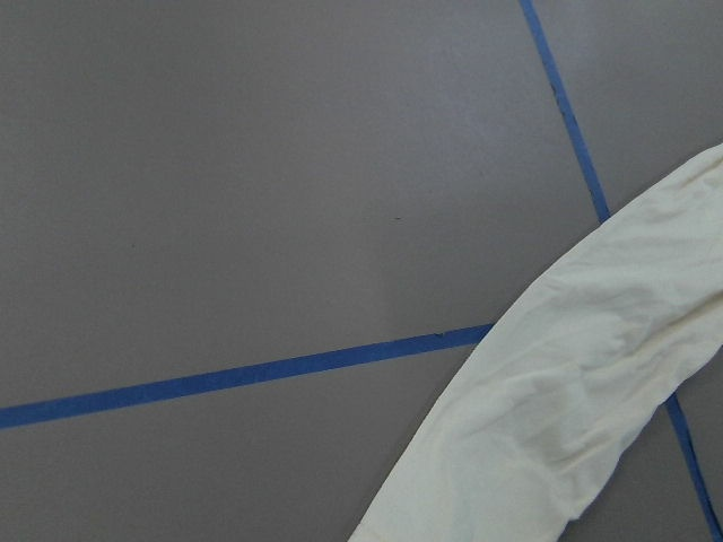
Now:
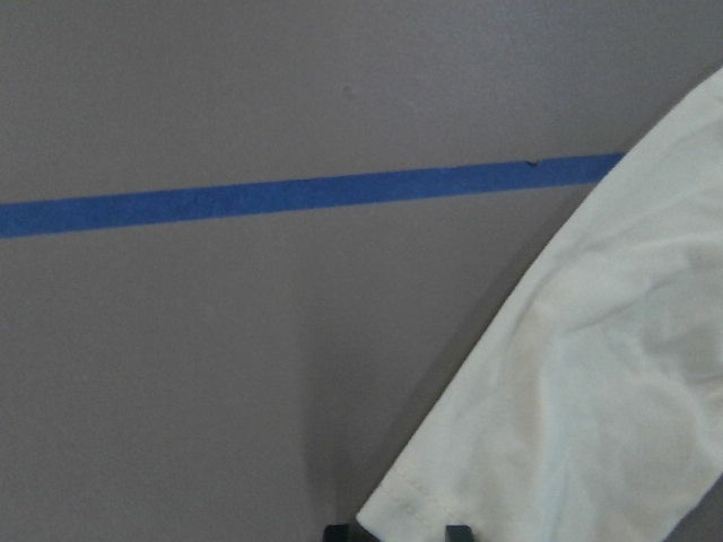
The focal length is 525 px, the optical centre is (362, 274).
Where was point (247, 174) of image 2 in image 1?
[273, 355]
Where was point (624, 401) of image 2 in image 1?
[505, 478]
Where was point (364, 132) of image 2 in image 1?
[338, 325]
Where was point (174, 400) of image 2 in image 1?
[236, 492]
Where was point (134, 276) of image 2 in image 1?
[212, 420]
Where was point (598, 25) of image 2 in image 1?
[473, 248]
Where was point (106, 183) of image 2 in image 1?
[195, 367]
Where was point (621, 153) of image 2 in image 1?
[493, 323]
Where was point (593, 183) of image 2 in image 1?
[476, 343]
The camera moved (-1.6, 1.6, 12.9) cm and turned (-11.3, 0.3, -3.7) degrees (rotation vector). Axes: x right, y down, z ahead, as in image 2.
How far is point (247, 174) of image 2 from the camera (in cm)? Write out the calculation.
In image 1: (273, 355)
Lens distortion: small
Without the rotation = (273, 355) rotated by (11.3, -0.3, 3.7) degrees = (269, 245)
Disparity in y = 245 - 174 = 71 px
Pixels from centre = 245 - 274 = -29 px
Depth = (focal length * move down - pixels from centre * move ahead) / disparity = (525 * 1.6 - (-29) * 12.9) / 71 = (840 - (-374.1)) / 71 = 1214.1 / 71 = 17.1 cm
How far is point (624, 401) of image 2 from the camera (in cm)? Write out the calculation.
In image 1: (505, 478)
Lens distortion: small
Without the rotation = (505, 478) rotated by (11.3, -0.3, 3.7) degrees = (485, 374)
Disparity in x = 485 - 624 = -139 px
Pixels from centre = 485 - 362 = 123 px
Depth = (focal length * move right - pixels from centre * move ahead) / disparity = (525 * (-1.6) - 123 * 12.9) / (-139) = (-840 - 1586.7) / (-139) = -2426.7 / (-139) = 17.5 cm
